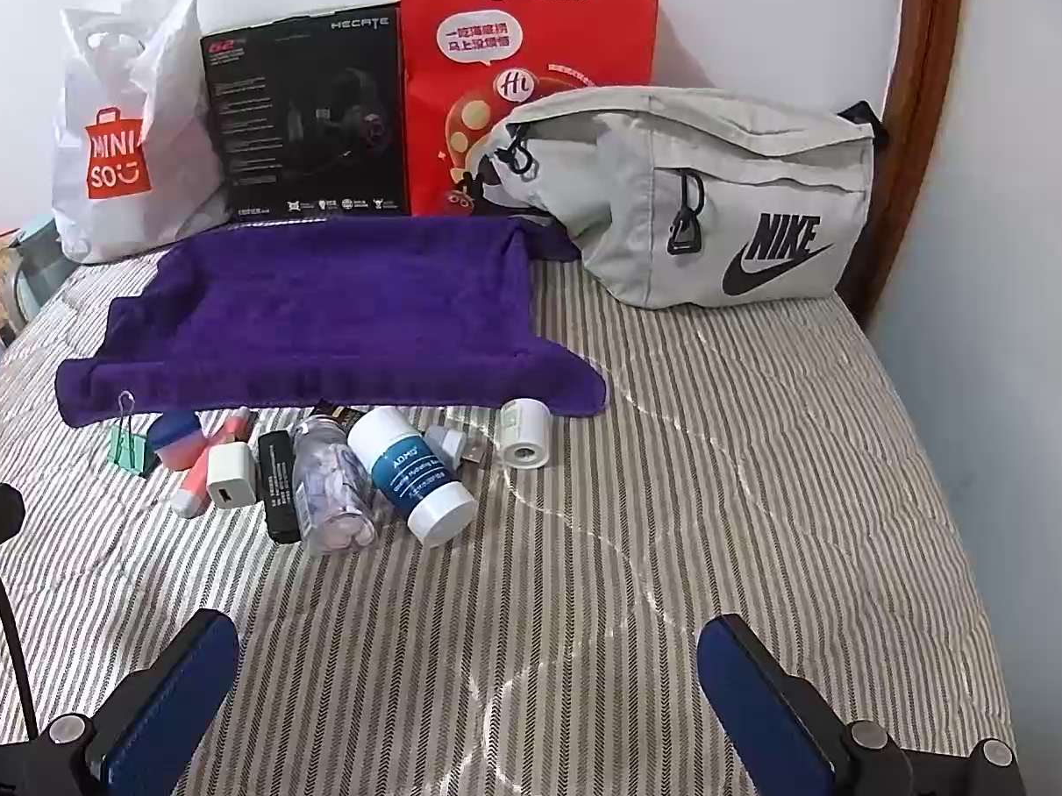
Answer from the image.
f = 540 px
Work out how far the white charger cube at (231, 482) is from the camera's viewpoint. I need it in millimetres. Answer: 284 mm
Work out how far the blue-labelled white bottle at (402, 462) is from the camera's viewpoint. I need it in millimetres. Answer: 273 mm
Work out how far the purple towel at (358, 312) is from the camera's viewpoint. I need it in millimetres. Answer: 412 mm
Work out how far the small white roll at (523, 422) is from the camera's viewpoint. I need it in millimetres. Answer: 304 mm
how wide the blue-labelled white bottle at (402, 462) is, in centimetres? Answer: 3.3 cm
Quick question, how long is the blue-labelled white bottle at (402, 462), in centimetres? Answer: 8.1 cm
